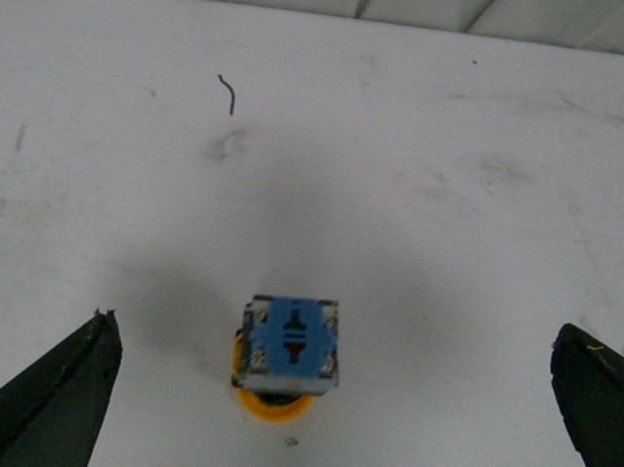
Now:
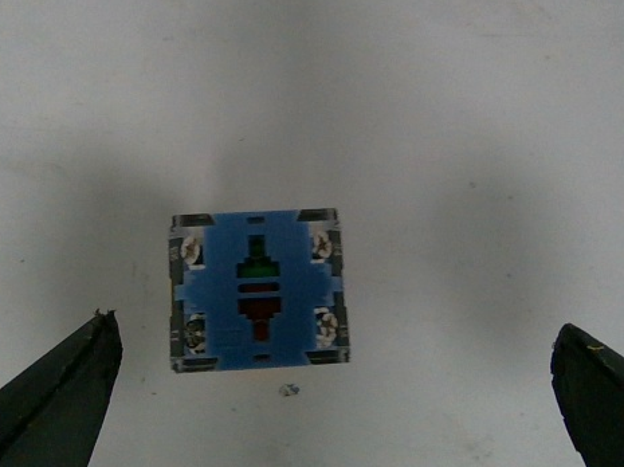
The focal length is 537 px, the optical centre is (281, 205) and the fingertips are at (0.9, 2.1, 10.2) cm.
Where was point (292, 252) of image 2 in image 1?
[313, 320]
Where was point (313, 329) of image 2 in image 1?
[321, 361]
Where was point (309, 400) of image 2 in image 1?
[304, 450]
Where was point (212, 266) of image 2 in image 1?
[271, 322]
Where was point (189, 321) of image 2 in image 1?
[254, 348]
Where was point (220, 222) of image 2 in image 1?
[277, 300]
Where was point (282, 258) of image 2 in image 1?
[308, 322]
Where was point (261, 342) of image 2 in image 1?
[293, 364]
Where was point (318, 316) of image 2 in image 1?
[324, 355]
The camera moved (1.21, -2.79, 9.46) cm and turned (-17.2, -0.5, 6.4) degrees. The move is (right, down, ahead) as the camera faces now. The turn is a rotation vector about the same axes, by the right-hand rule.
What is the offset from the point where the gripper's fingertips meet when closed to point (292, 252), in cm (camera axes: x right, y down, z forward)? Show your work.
Match in image 1: (313, 320)
Lens distortion: small
Corrected for the turn = (313, 320) rotated by (17.2, 0.5, -6.4) degrees = (321, 153)
Parallax in y = 153 - 252 = -99 px
Pixels from centre = 153 - 205 = -52 px
Depth = (focal length · move down - pixels from centre · move ahead) / parallax = (537 · (-2.79) - (-52) · 9.46) / (-99) = (-1498.23 - (-491.92)) / (-99) = -1006.31 / (-99) = 10.2 cm
Right of the camera = (x - centre x) · depth / focal length = (292 - 281) · 10.2 / 537 = 0.2 cm
Down from the camera = (y - centre y) · depth / focal length = (252 - 205) · 10.2 / 537 = 0.9 cm
From the fingertips = (right, down, depth) - fingertips = (0.2, 0.9, 10.2) - (0.9, 2.1, 10.2) = (-0.7, -1.2, 0.0) cm
Between the fingers? maybe
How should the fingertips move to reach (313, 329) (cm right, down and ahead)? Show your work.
Match in image 1: (321, 361)
Lens distortion: small
Corrected for the turn = (321, 361) rotated by (17.2, 0.5, -6.4) degrees = (332, 191)
Parallax in y = 191 - 329 = -138 px
Pixels from centre = 191 - 205 = -14 px
Depth = (focal length · move down - pixels from centre · move ahead) / parallax = (537 · (-2.79) - (-14) · 9.46) / (-138) = (-1498.23 - (-132.44)) / (-138) = -1365.79 / (-138) = 9.9 cm
Right of the camera = (x - centre x) · depth / focal length = (313 - 281) · 9.9 / 537 = 0.6 cm
Down from the camera = (y - centre y) · depth / focal length = (329 - 205) · 9.9 / 537 = 2.3 cm
From the fingertips = (right, down, depth) - fingertips = (0.6, 2.3, 9.9) - (0.9, 2.1, 10.2) = (-0.3, 0.2, -0.3) cm
Between the fingers? yes
